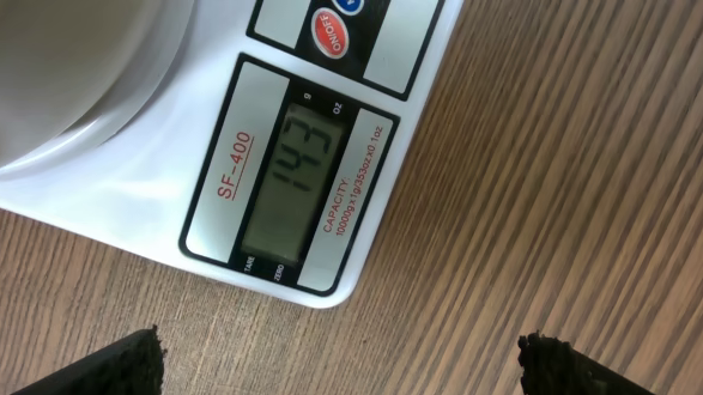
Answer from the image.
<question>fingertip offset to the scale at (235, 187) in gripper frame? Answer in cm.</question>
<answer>3.8 cm to the left, then 2.5 cm up, then 4.8 cm forward.</answer>
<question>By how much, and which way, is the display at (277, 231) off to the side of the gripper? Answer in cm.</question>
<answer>2.5 cm to the left.</answer>
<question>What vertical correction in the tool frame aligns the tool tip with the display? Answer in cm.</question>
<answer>1.0 cm up.</answer>
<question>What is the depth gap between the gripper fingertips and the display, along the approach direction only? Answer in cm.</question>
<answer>4.5 cm.</answer>
